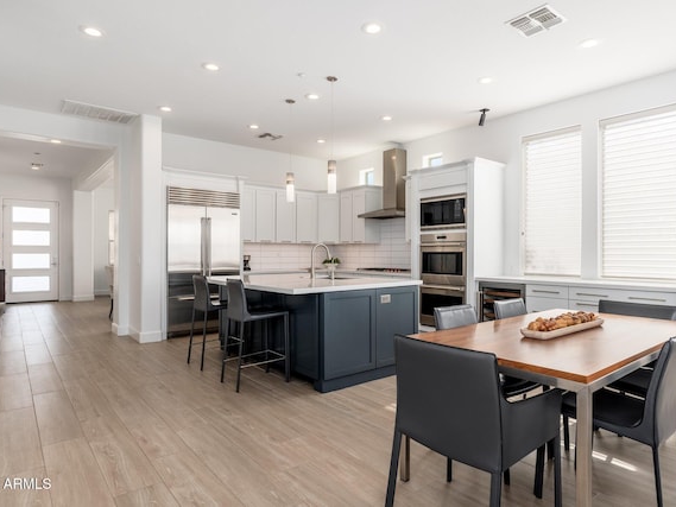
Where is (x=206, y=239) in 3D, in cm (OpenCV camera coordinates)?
(-186, -20, 617)

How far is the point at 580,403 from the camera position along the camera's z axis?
158 centimetres

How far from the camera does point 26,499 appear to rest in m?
2.10

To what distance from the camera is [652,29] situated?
3.31 m

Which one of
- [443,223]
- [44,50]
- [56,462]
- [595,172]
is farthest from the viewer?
[443,223]

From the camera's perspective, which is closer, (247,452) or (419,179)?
(247,452)

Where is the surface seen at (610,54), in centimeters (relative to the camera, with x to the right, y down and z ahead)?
(237, -174, 373)

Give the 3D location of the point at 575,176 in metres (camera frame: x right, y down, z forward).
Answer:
(2.72, -0.89, 4.91)

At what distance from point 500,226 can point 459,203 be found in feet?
2.20

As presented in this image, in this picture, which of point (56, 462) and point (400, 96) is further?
point (400, 96)

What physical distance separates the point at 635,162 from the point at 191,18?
4407mm

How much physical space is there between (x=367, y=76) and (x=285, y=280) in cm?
222

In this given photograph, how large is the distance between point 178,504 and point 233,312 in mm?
1968

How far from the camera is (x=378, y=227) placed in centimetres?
733

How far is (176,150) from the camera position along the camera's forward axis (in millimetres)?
6537

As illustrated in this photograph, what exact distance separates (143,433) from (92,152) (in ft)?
21.0

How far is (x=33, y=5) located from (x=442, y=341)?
11.6ft

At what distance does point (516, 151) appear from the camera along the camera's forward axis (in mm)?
5432

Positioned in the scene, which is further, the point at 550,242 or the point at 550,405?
the point at 550,242

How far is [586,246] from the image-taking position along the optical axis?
4.74 metres

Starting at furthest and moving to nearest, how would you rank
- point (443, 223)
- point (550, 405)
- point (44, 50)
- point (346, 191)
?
point (346, 191)
point (443, 223)
point (44, 50)
point (550, 405)

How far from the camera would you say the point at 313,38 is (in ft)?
11.5

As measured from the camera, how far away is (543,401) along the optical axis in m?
1.72
